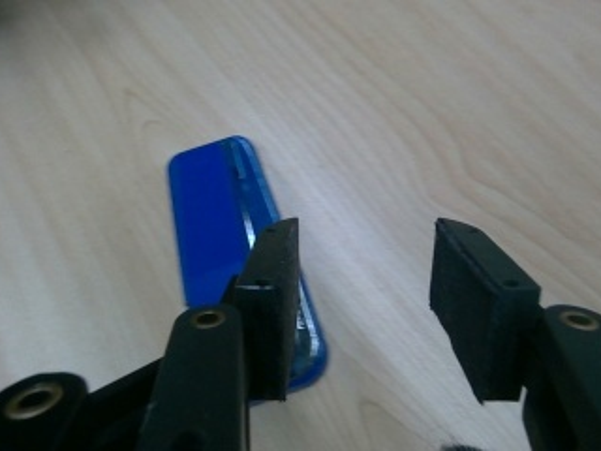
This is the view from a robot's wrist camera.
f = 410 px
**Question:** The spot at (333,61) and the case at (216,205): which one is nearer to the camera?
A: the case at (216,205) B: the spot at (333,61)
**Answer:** A: the case at (216,205)

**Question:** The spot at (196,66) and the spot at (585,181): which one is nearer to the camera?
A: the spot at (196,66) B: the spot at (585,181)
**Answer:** B: the spot at (585,181)

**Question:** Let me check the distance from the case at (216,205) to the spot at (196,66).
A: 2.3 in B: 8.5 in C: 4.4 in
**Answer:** C: 4.4 in

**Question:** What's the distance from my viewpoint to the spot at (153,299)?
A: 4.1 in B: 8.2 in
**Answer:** B: 8.2 in

